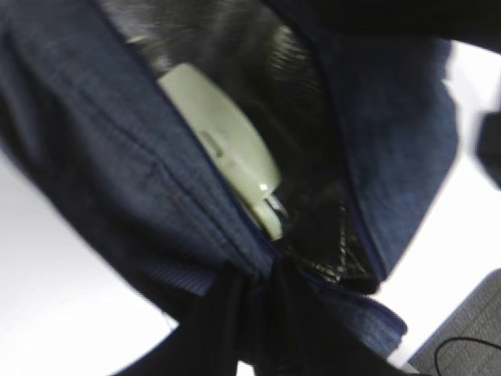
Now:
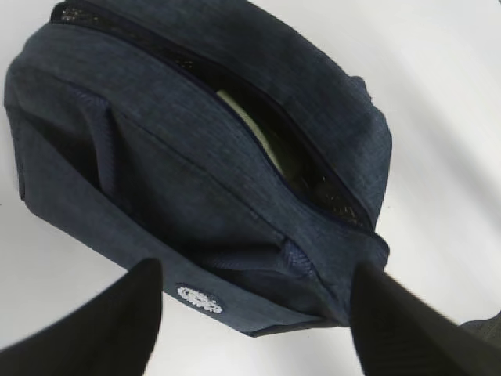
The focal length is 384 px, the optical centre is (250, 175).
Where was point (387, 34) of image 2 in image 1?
out of view
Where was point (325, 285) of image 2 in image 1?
moved
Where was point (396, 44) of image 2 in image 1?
out of view
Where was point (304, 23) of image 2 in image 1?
out of view
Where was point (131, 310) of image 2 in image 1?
on the gripper
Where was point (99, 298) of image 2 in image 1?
on the gripper
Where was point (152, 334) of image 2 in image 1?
on the gripper
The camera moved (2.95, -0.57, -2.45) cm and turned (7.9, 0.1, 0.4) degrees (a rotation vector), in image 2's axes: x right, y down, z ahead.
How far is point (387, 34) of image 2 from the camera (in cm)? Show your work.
In image 1: out of view, so can't triangulate
Depth by eye ≈ 49.9 cm
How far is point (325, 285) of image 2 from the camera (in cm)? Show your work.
In image 1: it moved, so can't triangulate
Depth by eye ≈ 17.6 cm
